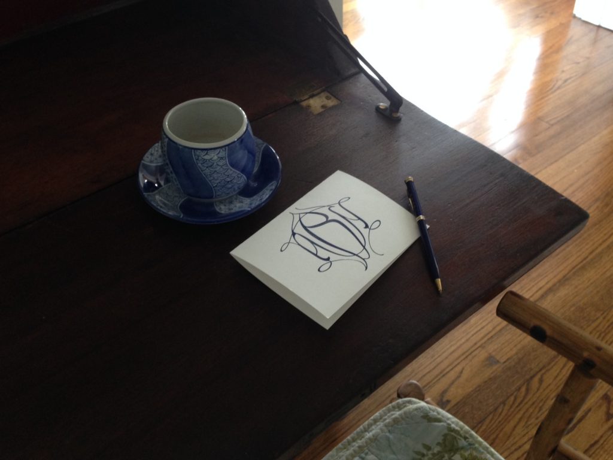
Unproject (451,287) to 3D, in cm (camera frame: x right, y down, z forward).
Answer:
(14, 6, 62)

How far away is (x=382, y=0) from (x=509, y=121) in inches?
32.8

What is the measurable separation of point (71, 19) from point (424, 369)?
0.91 meters

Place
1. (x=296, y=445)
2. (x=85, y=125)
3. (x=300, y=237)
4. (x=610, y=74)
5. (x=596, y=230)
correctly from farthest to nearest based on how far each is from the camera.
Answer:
1. (x=610, y=74)
2. (x=596, y=230)
3. (x=85, y=125)
4. (x=300, y=237)
5. (x=296, y=445)

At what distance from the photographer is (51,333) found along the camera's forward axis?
586 mm

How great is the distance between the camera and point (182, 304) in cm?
61

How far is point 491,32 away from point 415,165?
1558 millimetres

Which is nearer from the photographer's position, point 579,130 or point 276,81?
point 276,81

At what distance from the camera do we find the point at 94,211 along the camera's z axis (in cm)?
71

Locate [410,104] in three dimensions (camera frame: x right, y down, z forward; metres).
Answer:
(0.14, -0.17, 0.85)

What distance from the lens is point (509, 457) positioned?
3.59 feet

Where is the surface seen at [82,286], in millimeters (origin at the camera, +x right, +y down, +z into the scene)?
(-227, 57, 629)

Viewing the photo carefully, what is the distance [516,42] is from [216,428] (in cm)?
189

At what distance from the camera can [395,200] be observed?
0.71m

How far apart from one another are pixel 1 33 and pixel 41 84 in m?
0.22

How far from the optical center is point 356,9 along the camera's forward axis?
222 cm

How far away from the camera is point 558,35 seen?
2.06 meters

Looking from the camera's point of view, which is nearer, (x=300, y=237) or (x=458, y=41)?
(x=300, y=237)

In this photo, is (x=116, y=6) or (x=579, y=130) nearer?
(x=116, y=6)

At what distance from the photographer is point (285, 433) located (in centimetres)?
51

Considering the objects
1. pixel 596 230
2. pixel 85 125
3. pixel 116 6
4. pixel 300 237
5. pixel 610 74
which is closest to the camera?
pixel 300 237

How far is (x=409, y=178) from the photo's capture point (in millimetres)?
718

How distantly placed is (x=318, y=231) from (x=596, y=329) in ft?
2.81
